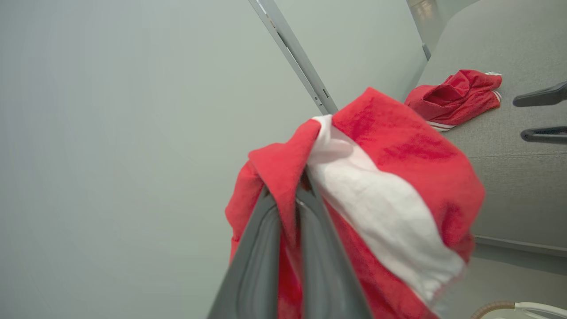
> Estimate the camera's range to the point at column 176, row 147.
477 mm
> How far is it from the point at column 86, row 278 over to the point at column 219, row 86?
481 mm
> Estimate the distance between the camera and the point at column 233, row 74.
574 mm
> how much further back is the point at column 460, row 113 compared to the point at column 86, row 278
60 mm
> distance camera the point at column 134, row 92
432 mm
